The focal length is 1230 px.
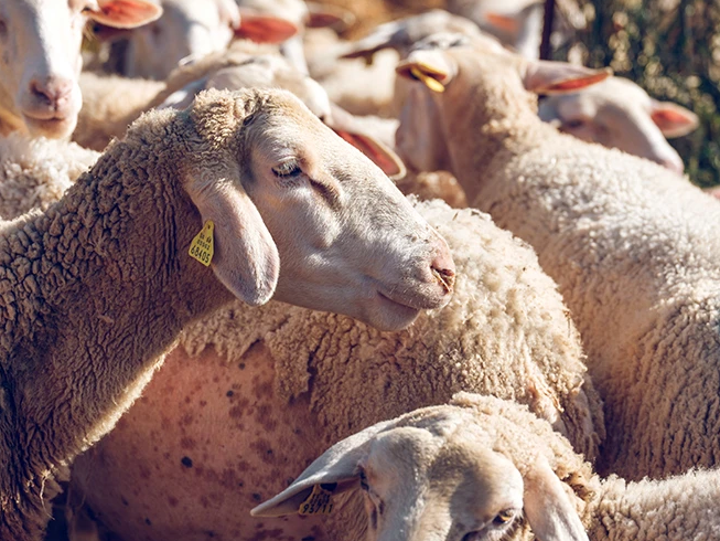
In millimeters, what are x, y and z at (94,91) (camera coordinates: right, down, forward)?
(-1056, -712, 4852)

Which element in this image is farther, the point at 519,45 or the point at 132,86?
the point at 519,45

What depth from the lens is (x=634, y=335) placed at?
143 inches

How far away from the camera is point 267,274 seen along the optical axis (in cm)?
271

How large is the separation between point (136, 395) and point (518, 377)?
3.23ft

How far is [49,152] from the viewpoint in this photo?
374 cm

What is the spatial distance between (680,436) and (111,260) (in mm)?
1618

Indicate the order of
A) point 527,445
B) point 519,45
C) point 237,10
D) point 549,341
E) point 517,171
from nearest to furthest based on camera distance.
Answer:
point 527,445 → point 549,341 → point 517,171 → point 237,10 → point 519,45

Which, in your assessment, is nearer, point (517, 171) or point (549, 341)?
point (549, 341)

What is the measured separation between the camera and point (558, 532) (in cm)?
252

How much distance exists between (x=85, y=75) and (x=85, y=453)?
2191 millimetres

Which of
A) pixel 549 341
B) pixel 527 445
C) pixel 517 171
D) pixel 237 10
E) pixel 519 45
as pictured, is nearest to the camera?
pixel 527 445

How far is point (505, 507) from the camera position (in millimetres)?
2505

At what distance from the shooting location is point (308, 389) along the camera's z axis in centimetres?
335

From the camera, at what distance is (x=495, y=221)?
4.46 metres

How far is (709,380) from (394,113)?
343 cm

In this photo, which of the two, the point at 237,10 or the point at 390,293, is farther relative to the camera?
the point at 237,10

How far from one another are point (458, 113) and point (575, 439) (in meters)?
2.13

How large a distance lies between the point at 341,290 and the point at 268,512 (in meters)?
0.56

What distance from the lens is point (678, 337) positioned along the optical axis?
3491 mm

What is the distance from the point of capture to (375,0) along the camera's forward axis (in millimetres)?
11437

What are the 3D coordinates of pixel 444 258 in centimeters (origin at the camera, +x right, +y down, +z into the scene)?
(20, -3, 293)

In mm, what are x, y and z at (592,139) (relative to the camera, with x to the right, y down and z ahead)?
(1031, -579, 5492)
